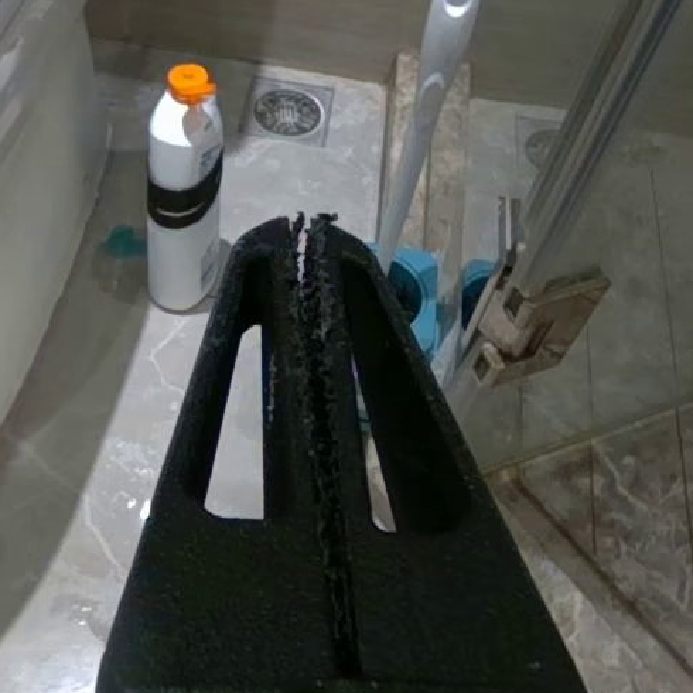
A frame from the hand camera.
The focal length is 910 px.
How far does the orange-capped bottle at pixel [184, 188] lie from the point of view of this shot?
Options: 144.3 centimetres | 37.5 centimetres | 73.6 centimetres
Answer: 73.6 centimetres
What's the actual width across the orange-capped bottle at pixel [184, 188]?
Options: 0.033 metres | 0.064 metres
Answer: 0.064 metres
